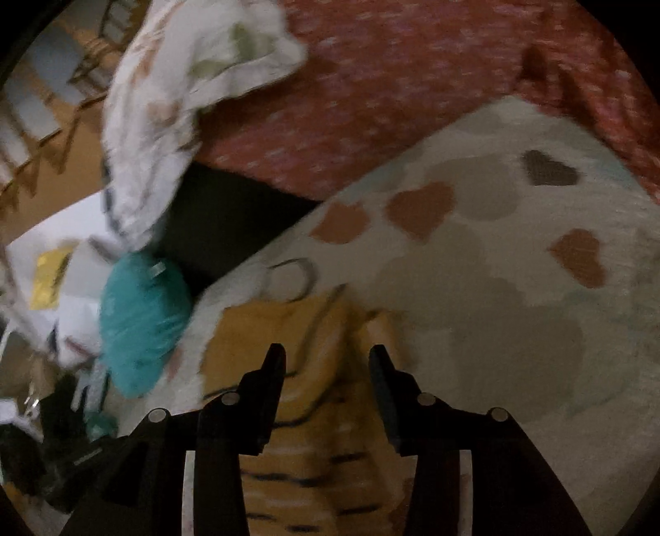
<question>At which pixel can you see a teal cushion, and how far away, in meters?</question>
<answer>(140,322), 0.438 meters</answer>
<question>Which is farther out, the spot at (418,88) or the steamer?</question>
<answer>no steamer in view</answer>
